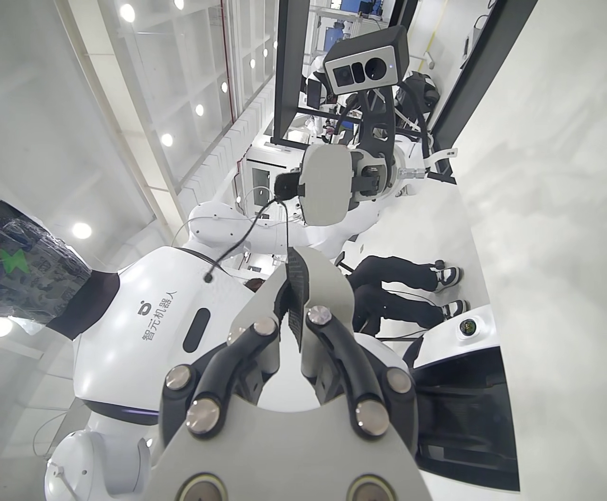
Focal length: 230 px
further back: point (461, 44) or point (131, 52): point (131, 52)
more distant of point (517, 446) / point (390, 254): point (390, 254)
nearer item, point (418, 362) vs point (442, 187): point (418, 362)
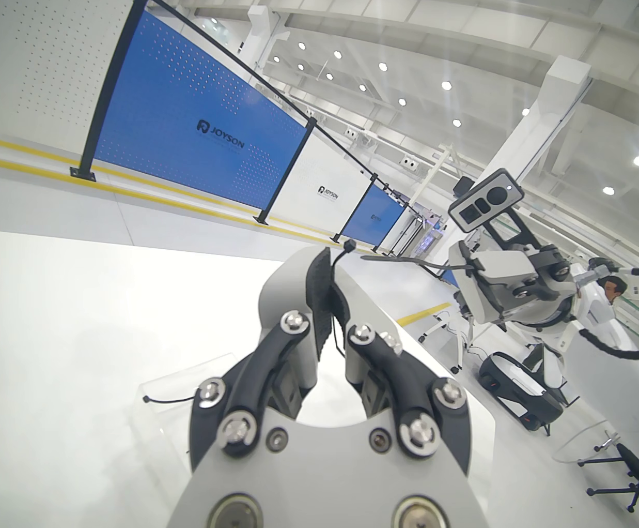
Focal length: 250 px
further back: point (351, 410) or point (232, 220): point (232, 220)
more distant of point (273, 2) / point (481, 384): point (273, 2)
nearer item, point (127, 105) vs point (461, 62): point (127, 105)
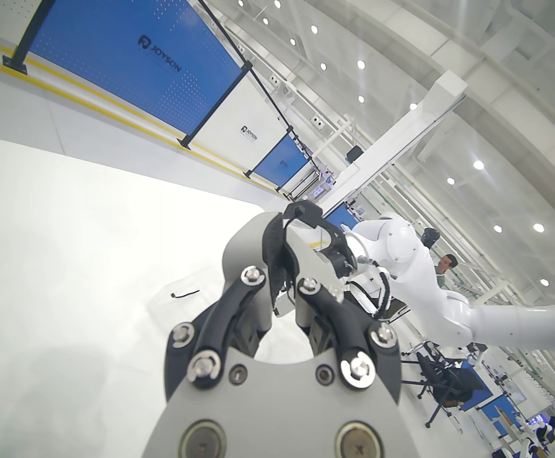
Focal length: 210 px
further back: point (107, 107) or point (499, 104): point (499, 104)
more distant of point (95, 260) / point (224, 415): point (95, 260)
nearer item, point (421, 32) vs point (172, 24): point (172, 24)
